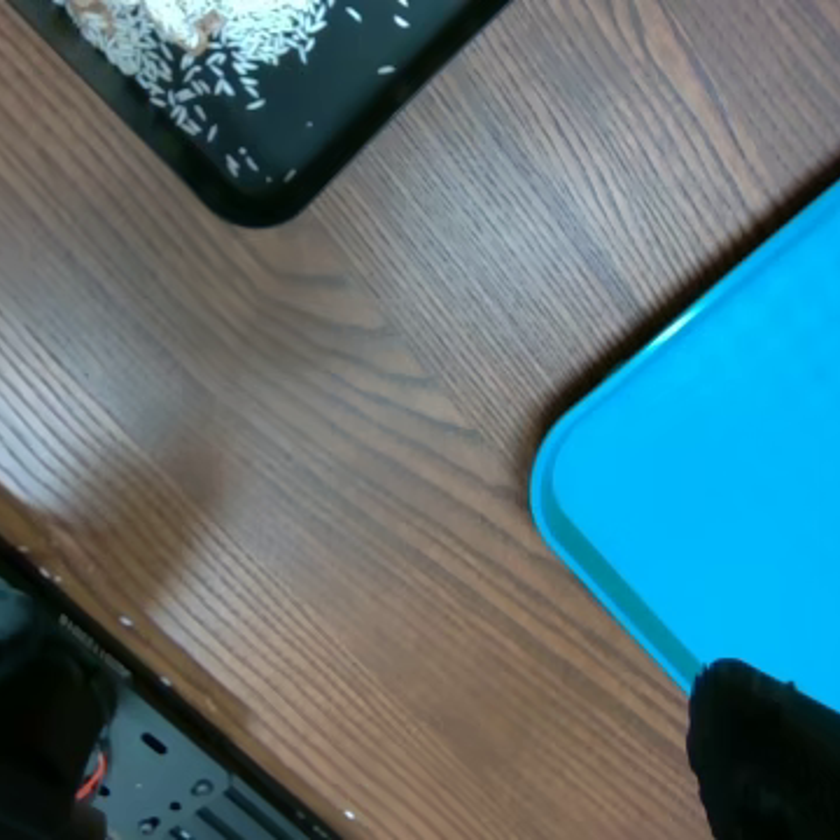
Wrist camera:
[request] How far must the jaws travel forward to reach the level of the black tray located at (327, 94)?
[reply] 252 millimetres in the pointing direction.
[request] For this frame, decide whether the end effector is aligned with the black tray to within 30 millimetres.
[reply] No
